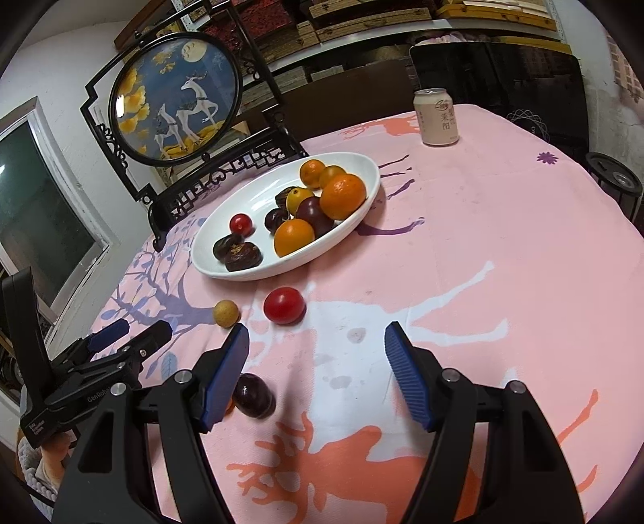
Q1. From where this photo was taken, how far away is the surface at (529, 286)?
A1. ~5.1 in

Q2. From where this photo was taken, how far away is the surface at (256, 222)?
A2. ~13.2 in

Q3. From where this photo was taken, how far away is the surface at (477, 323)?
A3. ~5.3 in

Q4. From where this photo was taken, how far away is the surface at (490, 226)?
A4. ~7.2 in

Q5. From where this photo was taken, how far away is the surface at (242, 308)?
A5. ~9.1 in

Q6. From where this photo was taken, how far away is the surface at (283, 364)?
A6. ~6.8 in

